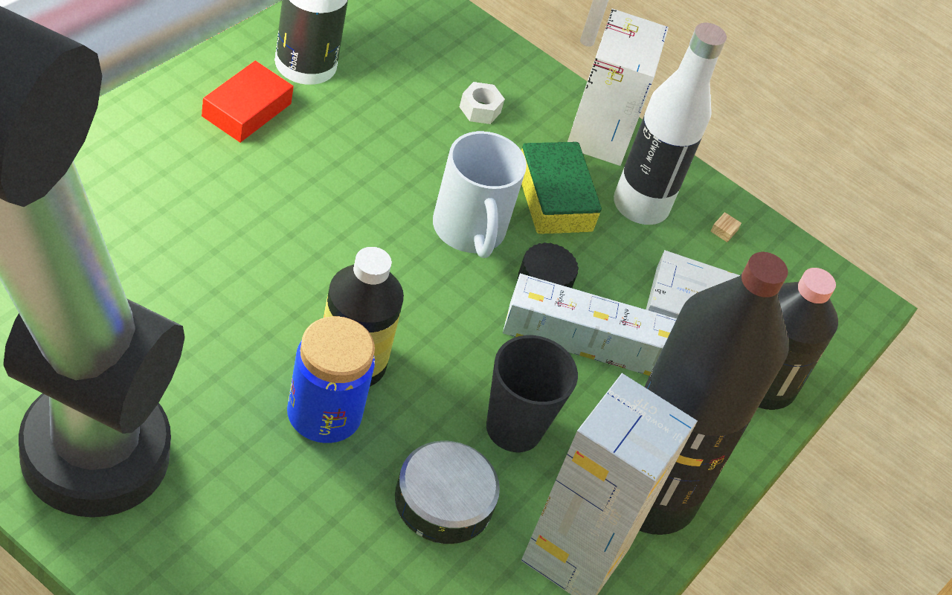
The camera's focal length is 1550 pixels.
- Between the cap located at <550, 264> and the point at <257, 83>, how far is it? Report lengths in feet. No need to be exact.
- 1 ft
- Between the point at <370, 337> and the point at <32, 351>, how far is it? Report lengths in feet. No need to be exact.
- 1 ft
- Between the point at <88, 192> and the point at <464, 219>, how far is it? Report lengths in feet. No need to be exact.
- 1 ft
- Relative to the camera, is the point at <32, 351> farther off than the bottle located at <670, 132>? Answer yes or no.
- no
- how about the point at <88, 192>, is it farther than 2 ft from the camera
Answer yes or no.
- yes
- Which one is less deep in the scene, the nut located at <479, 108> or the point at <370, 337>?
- the point at <370, 337>
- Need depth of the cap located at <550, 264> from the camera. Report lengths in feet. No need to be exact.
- 5 ft
